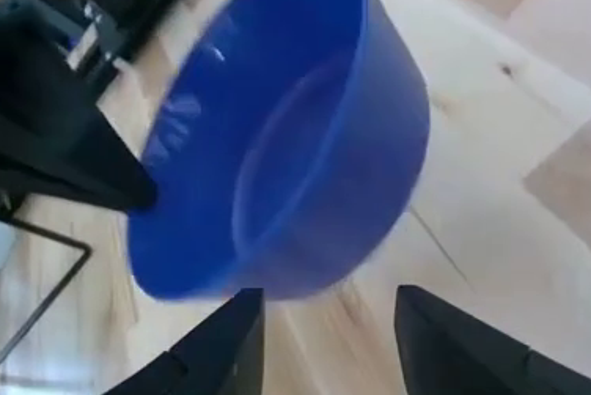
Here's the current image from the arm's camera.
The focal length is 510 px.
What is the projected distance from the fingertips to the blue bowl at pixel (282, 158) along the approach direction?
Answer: I'd say 4.1 inches.
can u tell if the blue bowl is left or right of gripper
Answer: Should be left.
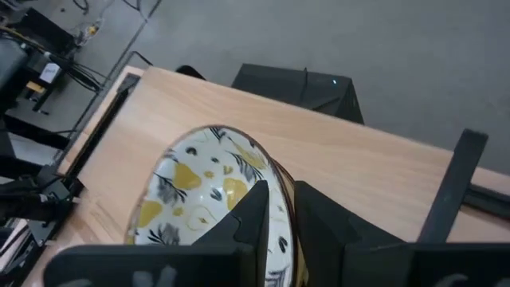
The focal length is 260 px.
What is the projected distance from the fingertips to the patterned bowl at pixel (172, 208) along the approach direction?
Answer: I'd say 2.1 inches.
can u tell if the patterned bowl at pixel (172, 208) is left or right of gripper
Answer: Should be left.
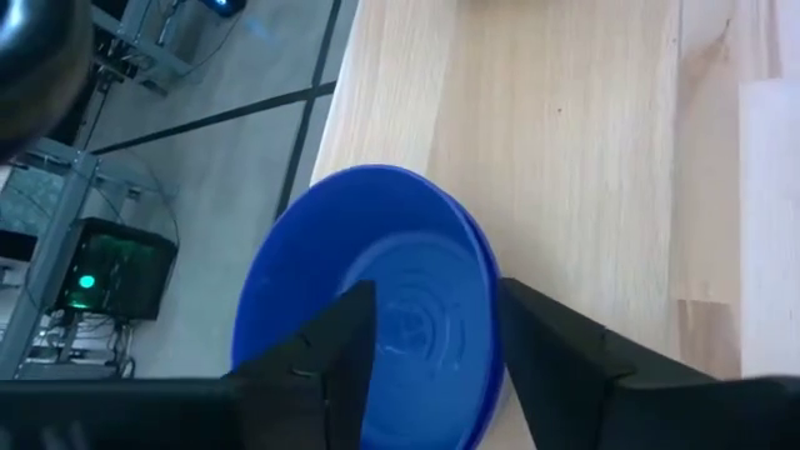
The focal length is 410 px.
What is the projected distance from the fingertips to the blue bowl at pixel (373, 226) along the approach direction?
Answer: I'd say 3.7 inches.
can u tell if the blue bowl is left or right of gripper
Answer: Should be left.
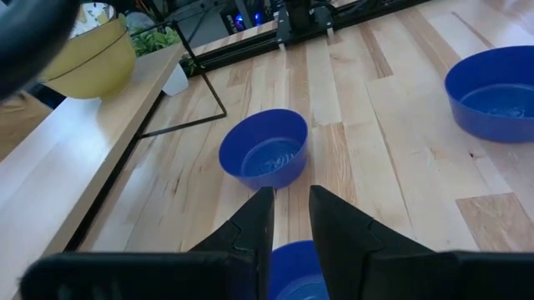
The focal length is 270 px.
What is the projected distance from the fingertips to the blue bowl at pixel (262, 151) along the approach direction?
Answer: I'd say 11.0 inches.
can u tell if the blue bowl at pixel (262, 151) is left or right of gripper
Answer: Should be left.
